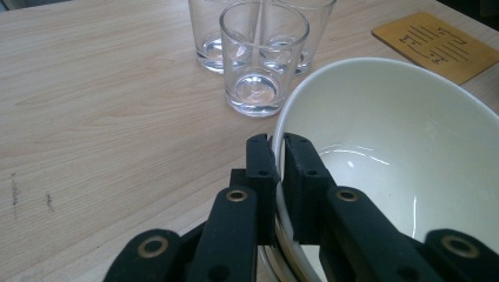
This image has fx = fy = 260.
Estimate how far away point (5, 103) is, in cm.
24.1
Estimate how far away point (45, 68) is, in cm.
27.3
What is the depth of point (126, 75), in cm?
27.7
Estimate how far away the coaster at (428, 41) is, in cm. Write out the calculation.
Real span ~ 13.7 cm
Opposite edges: (391, 22), (482, 70)
Span in pixels = sqrt((482 - 391)**2 + (70 - 22)**2) = 103 px
Depth = focal length * real span / span in pixels = 260 * 13.7 / 103 = 34.6 cm
